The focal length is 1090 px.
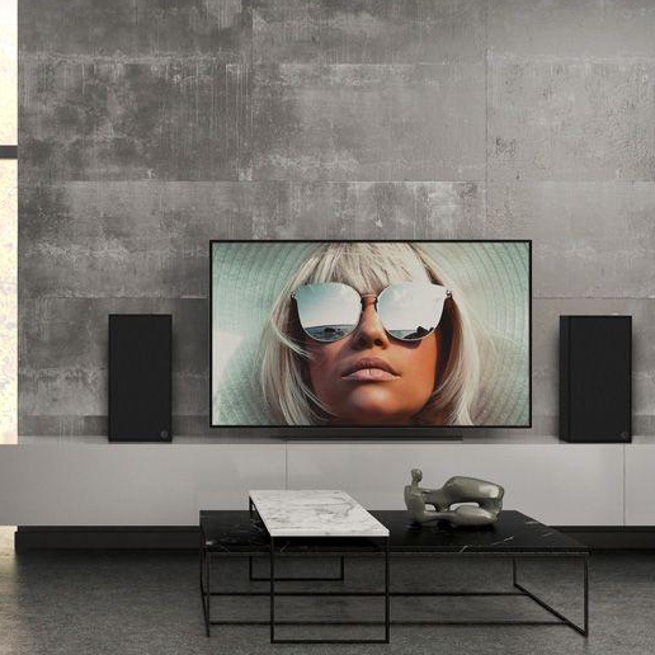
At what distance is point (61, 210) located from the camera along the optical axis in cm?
582

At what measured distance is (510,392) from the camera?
18.6 feet

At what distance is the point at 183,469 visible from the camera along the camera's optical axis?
5.45 meters

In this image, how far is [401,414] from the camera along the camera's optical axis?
18.5 ft

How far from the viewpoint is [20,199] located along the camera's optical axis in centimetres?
582

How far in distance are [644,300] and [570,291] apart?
1.33ft

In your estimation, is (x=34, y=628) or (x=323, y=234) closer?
(x=34, y=628)

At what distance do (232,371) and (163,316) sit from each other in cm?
46

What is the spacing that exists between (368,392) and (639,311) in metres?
1.57

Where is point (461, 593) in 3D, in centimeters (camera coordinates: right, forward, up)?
(56, 458, -112)

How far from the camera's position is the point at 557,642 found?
387 cm

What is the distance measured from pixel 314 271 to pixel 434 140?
3.30ft

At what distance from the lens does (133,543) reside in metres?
5.72

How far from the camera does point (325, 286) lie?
5.64 metres

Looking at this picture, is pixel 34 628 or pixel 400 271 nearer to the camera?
pixel 34 628

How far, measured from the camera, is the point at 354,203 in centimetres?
589

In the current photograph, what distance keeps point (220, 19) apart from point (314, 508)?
2.94 meters

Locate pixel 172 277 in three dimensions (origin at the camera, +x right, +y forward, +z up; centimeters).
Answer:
(-84, 585, 27)

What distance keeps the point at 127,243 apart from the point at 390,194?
1.44m

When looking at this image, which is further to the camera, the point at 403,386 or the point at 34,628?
the point at 403,386

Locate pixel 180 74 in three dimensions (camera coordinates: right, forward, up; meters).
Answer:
(-0.79, 5.87, 1.37)
